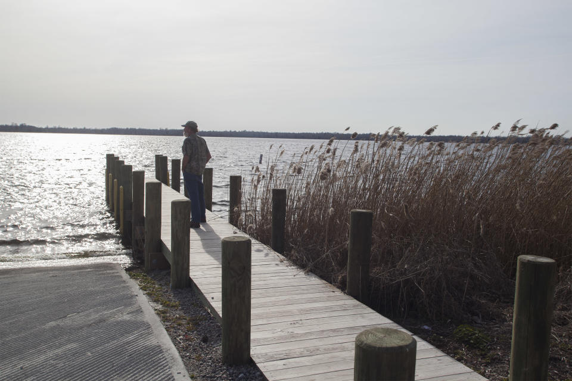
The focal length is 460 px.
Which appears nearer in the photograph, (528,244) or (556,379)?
(556,379)

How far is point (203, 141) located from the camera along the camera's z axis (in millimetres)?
7746

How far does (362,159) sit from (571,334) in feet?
10.9

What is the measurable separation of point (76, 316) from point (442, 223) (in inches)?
163

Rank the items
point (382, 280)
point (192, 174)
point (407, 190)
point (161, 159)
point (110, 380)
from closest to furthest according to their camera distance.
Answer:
point (110, 380) → point (382, 280) → point (407, 190) → point (192, 174) → point (161, 159)

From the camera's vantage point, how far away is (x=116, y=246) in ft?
32.3

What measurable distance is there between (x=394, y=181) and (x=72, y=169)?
30502mm

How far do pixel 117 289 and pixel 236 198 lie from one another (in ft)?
13.4

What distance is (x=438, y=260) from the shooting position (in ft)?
16.1

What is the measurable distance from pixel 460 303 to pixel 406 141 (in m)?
2.37

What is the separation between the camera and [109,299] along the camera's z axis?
529 cm

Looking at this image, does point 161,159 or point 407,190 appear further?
point 161,159

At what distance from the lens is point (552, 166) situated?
5988 millimetres

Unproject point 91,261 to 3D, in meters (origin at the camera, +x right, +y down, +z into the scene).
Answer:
(-3.50, 1.27, 8.31)

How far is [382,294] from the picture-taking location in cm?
497

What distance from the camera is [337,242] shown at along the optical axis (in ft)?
19.4

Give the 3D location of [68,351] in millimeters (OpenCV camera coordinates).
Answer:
(-1811, 1344, 3857)

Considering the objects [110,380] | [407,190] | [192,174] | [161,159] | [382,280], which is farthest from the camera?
[161,159]

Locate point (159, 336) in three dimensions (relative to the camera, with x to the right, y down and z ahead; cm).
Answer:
(-114, 132, 418)

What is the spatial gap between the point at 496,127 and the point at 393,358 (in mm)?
5560

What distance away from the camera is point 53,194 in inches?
741

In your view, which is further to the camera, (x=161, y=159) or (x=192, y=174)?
(x=161, y=159)

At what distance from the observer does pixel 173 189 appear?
12.4 meters
